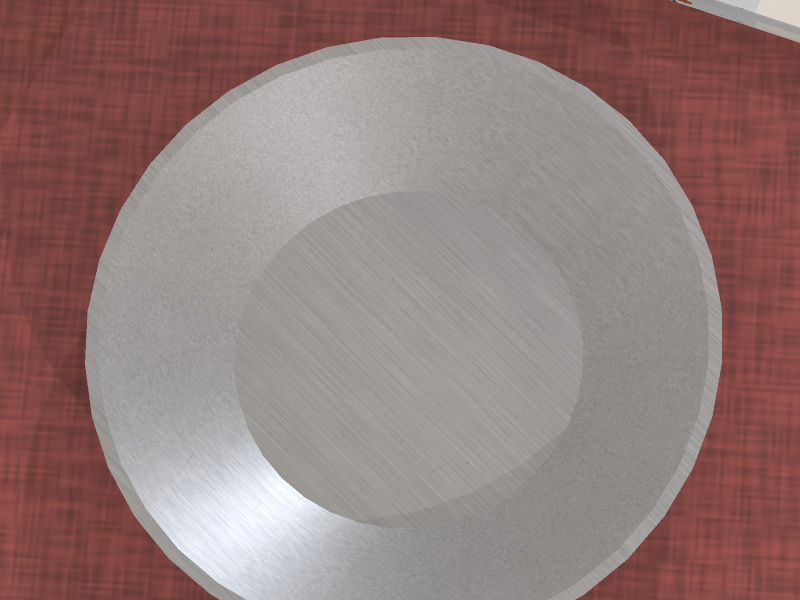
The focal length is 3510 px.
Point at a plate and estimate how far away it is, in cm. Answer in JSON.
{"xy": [404, 332], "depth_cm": 80.9}
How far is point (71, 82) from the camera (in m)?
0.838
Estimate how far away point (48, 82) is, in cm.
83.9
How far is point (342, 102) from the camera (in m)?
0.814
